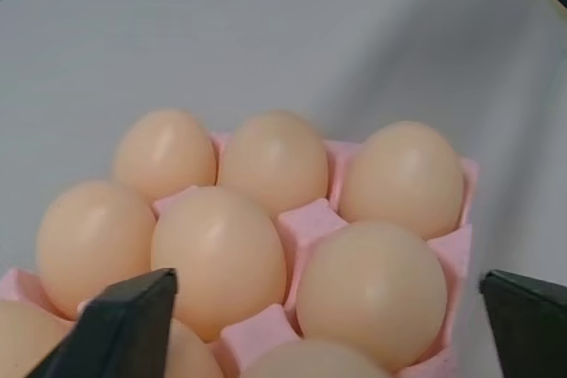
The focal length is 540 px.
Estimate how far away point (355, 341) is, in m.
0.121
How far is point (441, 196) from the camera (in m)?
0.160
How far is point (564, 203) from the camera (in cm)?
20.0
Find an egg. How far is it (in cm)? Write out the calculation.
Pixel: (404, 180)
Edges: (350, 164), (463, 190)
Size in the image = √((463 - 350)² + (190 - 164)²) = 116 px
Real size ≈ 3.6 cm
Distance = focal length · real size / size in the image = 540 · 3.6 / 116 = 16.8 cm
